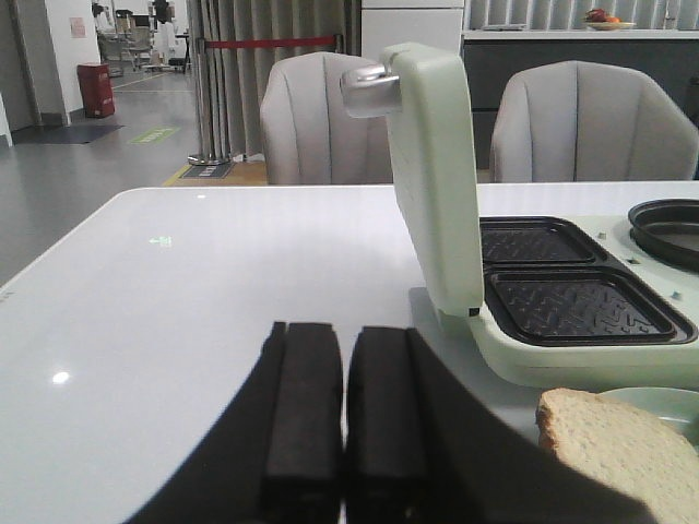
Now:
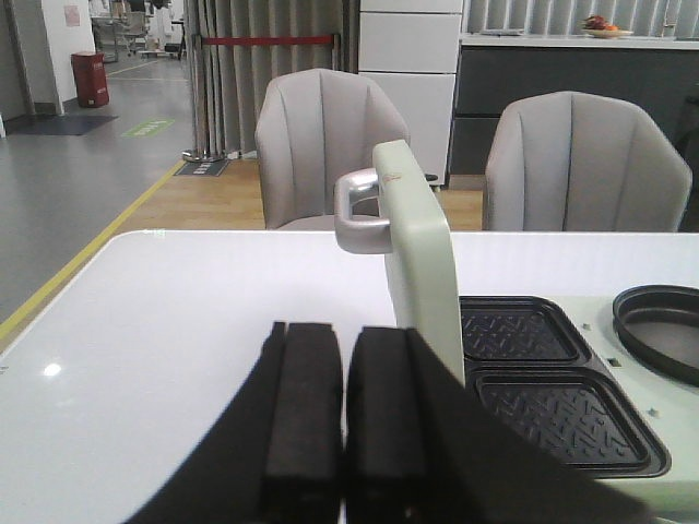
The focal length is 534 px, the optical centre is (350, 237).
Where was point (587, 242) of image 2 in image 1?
[598, 189]
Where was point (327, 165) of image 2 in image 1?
[332, 148]
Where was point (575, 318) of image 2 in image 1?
[589, 230]
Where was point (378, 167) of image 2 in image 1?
[384, 58]
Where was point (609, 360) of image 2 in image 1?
[628, 260]
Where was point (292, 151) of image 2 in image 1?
[296, 133]
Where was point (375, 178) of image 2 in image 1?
[381, 70]
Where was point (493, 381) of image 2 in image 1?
[508, 279]
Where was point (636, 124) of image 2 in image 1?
[642, 89]
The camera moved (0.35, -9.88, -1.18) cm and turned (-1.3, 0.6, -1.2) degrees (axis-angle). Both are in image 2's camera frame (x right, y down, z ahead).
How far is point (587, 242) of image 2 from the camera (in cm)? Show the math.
Match in image 1: (598, 189)
Lens distortion: small
Without the rotation = (598, 189) rotated by (1.3, -0.6, 1.2) degrees = (593, 182)
Parallax in y = 182 − 242 = -60 px
Pixels from centre = 182 − 237 = -55 px
Depth = (focal length × move down − pixels from centre × move ahead) ÷ parallax = (534 × (-9.88) − (-55) × (-1.18)) ÷ (-60) = (-5275.92 − 64.9) ÷ (-60) = -5340.82 ÷ (-60) = 89.0 cm
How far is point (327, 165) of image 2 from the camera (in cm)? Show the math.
Match in image 1: (332, 148)
Lens distortion: small
Without the rotation = (332, 148) rotated by (1.3, -0.6, 1.2) degrees = (328, 135)
Parallax in y = 135 − 165 = -30 px
Pixels from centre = 135 − 237 = -102 px
Depth = (focal length × move down − pixels from centre × move ahead) ÷ parallax = (534 × (-9.88) − (-102) × (-1.18)) ÷ (-30) = (-5275.92 − 120.36) ÷ (-30) = -5396.28 ÷ (-30) = 179.9 cm
